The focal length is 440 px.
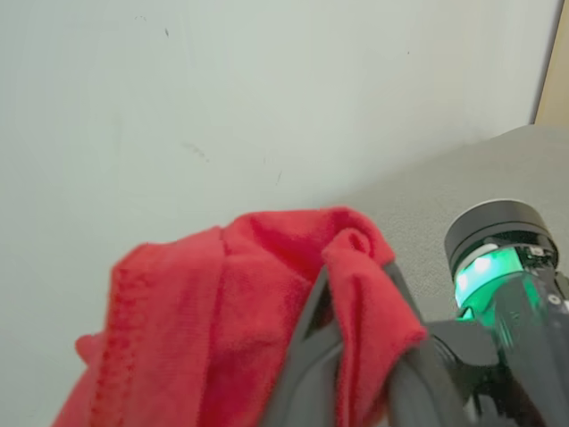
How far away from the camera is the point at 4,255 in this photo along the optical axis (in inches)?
21.87

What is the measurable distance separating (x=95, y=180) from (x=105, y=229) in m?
0.070

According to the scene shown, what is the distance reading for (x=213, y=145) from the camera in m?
0.700

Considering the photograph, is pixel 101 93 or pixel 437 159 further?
pixel 437 159

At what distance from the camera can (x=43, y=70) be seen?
52.6 centimetres

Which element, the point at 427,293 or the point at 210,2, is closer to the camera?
the point at 427,293

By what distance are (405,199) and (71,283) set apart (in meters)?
0.518

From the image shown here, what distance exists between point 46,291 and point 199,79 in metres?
0.351

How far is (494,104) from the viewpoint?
1.286 meters

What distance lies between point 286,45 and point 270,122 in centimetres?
12.7

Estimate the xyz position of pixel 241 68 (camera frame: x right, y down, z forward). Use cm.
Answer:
(-6.3, -22.1, 69.1)

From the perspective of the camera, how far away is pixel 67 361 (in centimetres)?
64.4

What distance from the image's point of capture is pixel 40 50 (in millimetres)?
520

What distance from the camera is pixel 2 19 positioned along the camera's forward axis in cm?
49.0

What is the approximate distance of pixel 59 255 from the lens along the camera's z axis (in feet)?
1.960

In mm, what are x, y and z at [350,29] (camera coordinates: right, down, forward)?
(123, -342, 814)

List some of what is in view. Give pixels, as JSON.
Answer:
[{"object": "red cloth", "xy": [205, 362]}]

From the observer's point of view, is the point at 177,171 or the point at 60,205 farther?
the point at 177,171
